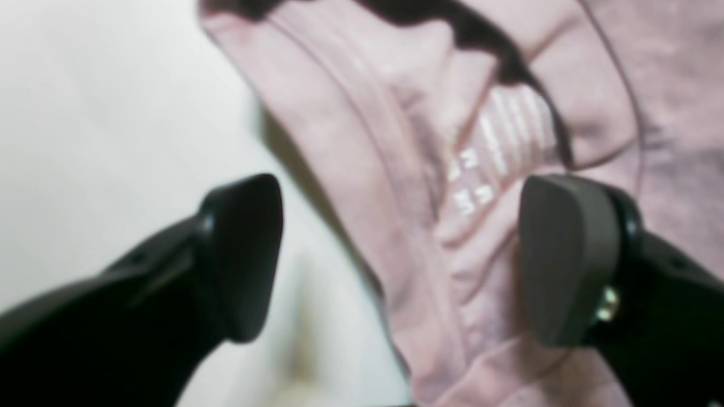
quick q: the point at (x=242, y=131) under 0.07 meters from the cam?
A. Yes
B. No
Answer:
B.
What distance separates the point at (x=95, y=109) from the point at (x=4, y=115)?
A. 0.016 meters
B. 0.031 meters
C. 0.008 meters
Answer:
B.
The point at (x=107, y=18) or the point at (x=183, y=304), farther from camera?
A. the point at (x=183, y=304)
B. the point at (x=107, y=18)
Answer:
B.
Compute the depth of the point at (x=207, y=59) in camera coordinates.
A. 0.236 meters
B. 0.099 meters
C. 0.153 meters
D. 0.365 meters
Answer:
C.
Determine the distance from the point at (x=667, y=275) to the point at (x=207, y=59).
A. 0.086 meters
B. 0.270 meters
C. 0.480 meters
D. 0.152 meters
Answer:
D.
